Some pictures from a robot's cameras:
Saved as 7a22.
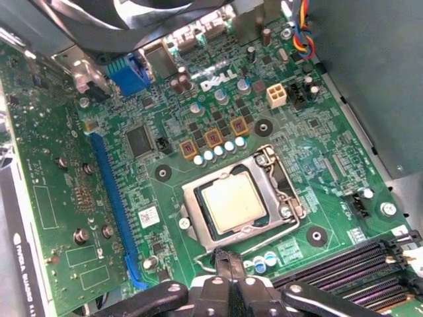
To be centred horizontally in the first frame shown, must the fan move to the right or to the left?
Right.
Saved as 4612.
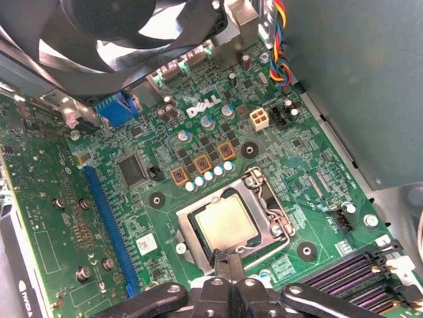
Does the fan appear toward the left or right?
Left.
